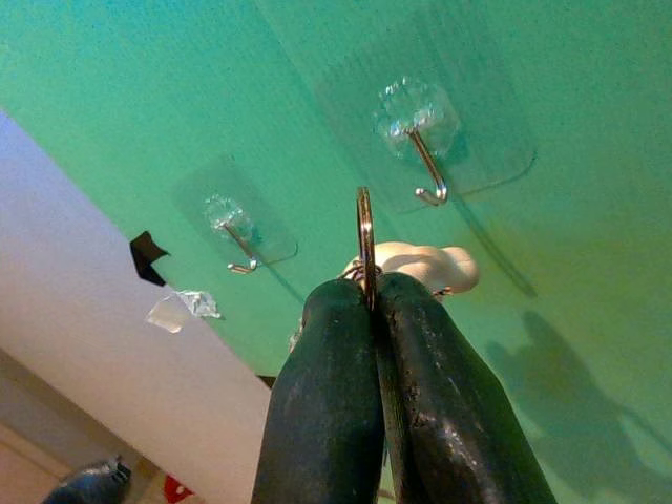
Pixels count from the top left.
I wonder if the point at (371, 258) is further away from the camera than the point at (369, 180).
no
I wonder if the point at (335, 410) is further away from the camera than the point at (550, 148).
no
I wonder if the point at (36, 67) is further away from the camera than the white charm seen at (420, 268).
yes
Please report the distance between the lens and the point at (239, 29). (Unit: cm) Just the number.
13.2
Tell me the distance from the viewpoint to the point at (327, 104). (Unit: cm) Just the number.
13.5
